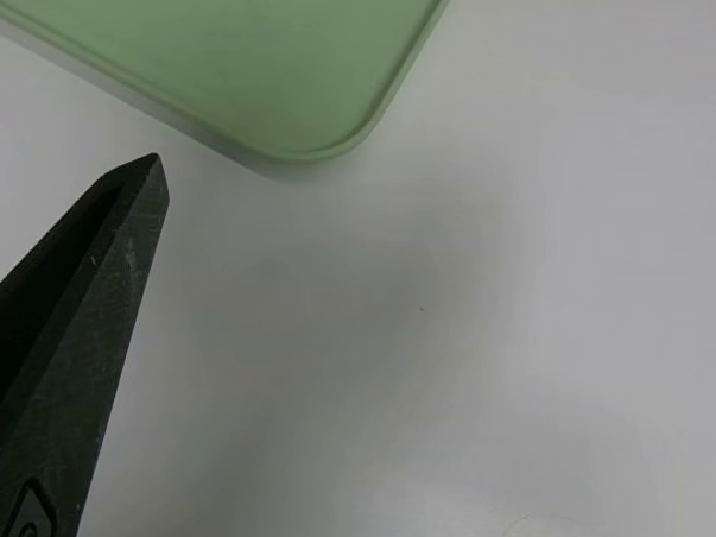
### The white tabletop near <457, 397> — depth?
27.6 cm

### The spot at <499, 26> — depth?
31.1 cm

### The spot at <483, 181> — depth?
29.5 cm

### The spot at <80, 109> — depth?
29.1 cm

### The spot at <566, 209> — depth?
29.5 cm

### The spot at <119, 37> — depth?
29.6 cm

